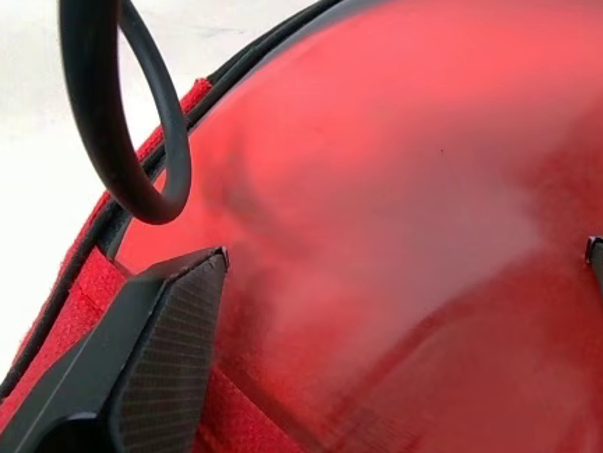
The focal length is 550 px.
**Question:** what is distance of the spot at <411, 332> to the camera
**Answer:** The distance between the lens and the spot at <411, 332> is 3.9 inches.

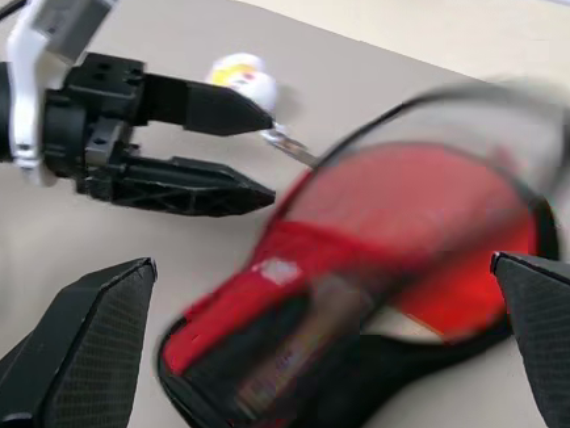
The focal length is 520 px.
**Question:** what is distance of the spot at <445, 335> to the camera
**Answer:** The distance between the lens and the spot at <445, 335> is 11.5 inches.

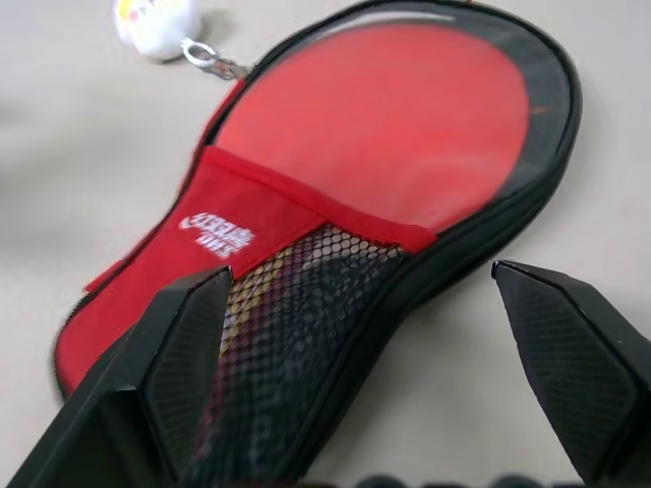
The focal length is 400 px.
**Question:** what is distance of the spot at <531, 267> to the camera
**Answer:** The distance between the lens and the spot at <531, 267> is 3.7 inches.

